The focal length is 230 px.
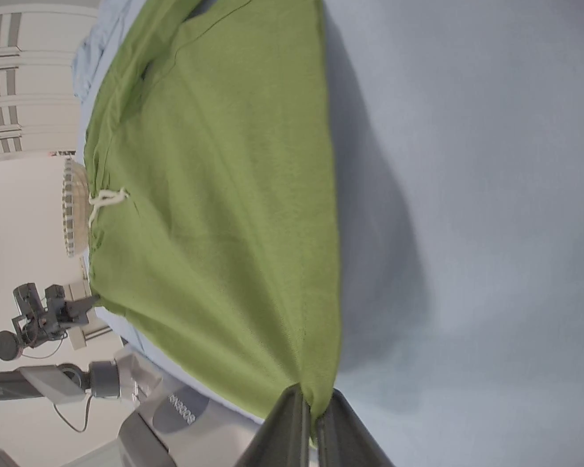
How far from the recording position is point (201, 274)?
0.14 m

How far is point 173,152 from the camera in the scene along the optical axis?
14.9 cm

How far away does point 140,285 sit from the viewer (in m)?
0.21

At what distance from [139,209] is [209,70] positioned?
0.14 metres

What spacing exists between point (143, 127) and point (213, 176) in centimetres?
12.9

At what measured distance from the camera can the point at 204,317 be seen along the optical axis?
0.16m

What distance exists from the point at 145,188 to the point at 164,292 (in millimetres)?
91

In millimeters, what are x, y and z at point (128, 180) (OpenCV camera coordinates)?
(-155, -55, 193)

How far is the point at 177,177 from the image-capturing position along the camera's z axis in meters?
0.15

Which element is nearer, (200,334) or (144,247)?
(200,334)

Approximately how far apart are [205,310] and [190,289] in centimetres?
2.2

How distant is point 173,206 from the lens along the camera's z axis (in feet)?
0.51

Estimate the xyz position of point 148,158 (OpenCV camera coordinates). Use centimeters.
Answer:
(-12.3, -6.7, 17.9)

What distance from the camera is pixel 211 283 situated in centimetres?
13.4

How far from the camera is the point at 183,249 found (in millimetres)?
148

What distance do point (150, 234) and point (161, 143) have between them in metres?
0.08

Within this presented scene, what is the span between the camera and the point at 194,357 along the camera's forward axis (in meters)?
0.18

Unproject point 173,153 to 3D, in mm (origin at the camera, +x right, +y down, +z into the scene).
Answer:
(-82, -57, 149)

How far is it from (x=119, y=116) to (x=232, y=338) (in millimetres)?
248
